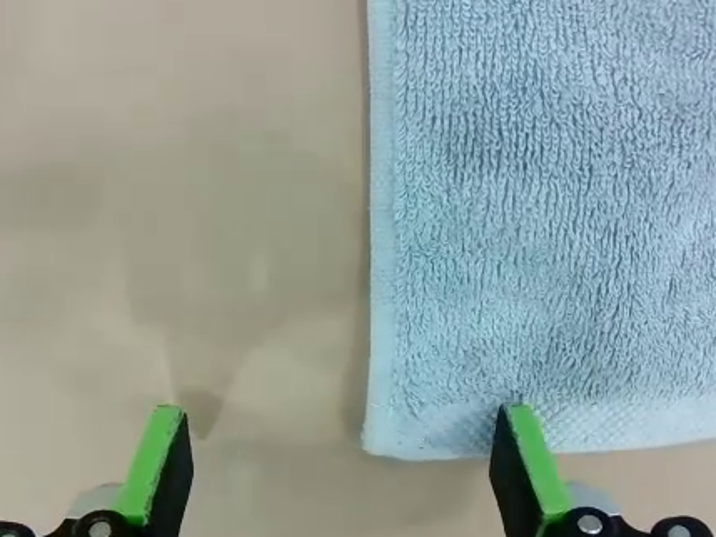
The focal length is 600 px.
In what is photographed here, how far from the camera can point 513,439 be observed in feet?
0.430

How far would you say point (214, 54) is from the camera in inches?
4.71

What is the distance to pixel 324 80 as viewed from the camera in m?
0.122

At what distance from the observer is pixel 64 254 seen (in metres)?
0.135

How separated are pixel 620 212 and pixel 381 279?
0.058 m

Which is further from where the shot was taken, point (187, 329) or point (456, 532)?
point (456, 532)

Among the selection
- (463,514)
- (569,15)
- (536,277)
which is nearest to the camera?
(569,15)

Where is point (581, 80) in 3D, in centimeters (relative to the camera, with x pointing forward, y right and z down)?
(12.1, 4.9, -4.0)

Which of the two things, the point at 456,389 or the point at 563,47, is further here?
the point at 456,389

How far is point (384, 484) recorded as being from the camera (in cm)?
15.7

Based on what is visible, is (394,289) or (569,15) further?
(394,289)

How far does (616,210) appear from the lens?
130mm

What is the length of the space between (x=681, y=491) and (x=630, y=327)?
66mm

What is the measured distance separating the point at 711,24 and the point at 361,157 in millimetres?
88

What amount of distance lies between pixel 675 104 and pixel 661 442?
0.305ft

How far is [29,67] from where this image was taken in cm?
12.0

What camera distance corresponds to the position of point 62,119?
124mm

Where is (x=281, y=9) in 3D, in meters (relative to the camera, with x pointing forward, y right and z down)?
(0.117, -0.015, -0.054)

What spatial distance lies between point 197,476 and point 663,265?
13.4 centimetres

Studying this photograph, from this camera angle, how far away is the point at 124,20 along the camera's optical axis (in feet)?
0.383

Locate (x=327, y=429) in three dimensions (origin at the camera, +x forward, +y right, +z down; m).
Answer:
(0.151, -0.007, 0.041)

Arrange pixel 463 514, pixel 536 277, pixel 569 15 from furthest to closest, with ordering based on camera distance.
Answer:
pixel 463 514 > pixel 536 277 > pixel 569 15
